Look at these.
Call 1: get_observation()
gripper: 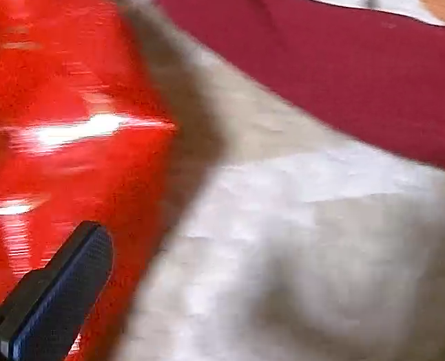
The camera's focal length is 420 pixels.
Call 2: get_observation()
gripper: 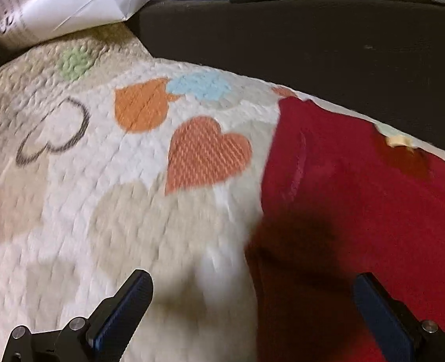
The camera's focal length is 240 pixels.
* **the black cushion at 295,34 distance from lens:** 31cm
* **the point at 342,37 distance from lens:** 28cm
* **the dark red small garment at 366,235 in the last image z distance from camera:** 18cm
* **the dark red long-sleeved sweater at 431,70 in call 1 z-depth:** 24cm
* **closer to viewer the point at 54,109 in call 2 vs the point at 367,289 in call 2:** the point at 367,289 in call 2
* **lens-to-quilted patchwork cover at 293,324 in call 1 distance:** 20cm
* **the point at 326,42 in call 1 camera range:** 27cm
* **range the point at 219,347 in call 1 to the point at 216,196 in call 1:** 8cm
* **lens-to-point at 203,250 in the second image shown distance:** 19cm
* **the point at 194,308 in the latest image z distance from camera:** 16cm
